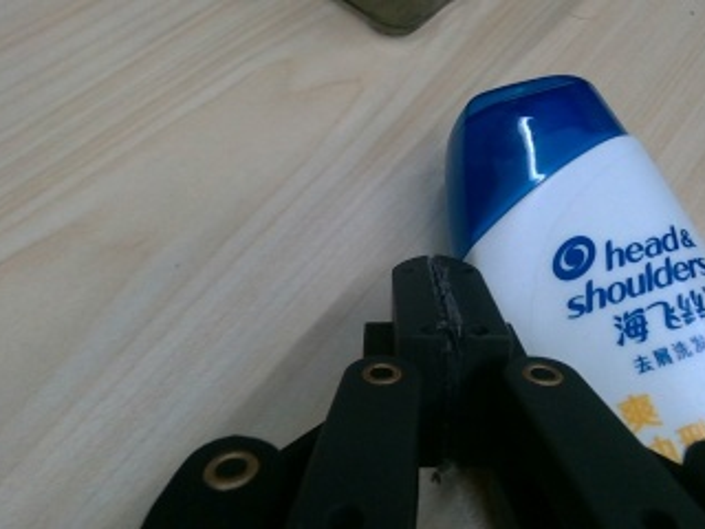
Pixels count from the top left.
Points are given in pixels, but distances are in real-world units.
**Question:** What is the Euclidean distance between point [430, 459] and point [168, 452]? Tell me briefly.
**Answer:** Just about 60 millimetres.

**Question:** What is the depth value of point [168, 452]? Tell me briefly.
**Answer:** Its depth is about 106 millimetres.

**Question:** depth check: point [430, 459] vs point [538, 247], which is farther
Tell me briefly.
**Answer:** Point [538, 247] is the more distant one.

**Question:** What's the front-to-back distance from point [657, 318] to point [137, 318], relative to the camera? Tell me briefly.
**Answer:** My estimate is 22 millimetres.

